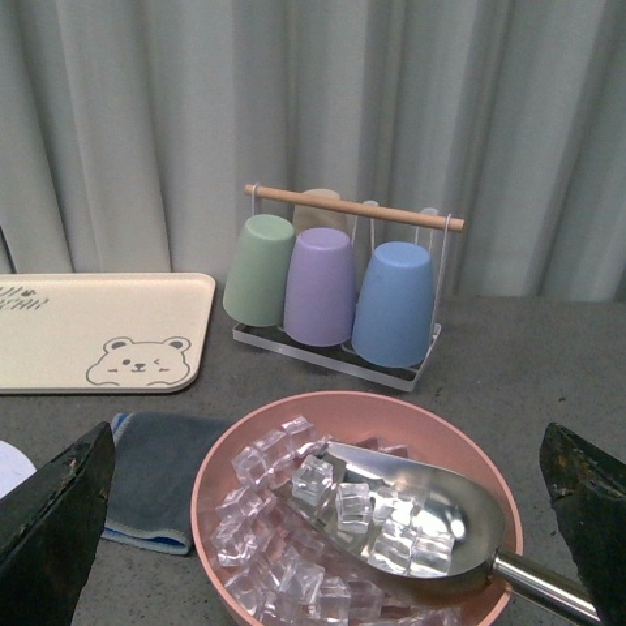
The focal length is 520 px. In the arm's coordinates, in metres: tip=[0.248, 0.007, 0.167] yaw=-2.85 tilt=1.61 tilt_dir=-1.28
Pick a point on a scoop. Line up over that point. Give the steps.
Scoop: pixel (458, 507)
Spot straight below the gripper: below the picture
Offset right in the picture ≈ 0.097 m
Offset up in the picture ≈ 0.146 m
Picture right, in the arm's axes = (cos(yaw), sin(yaw)) = (cos(-2.85), sin(-2.85)) = (-0.958, -0.287)
Picture up, in the arm's axes = (-sin(yaw), cos(yaw)) = (0.287, -0.958)
Move = offset right × picture right + offset up × picture up = 0.097 × (-0.958, -0.287) + 0.146 × (0.287, -0.958) = (-0.051, -0.168) m
Goal = tip + move = (0.248, 0.007) + (-0.051, -0.168) = (0.197, -0.161) m
Length of the move = √((-0.051)² + (-0.168)²) = 0.176 m
Lined up before moving (within 0.02 m)? 0.176 ≥ 0.02, so no
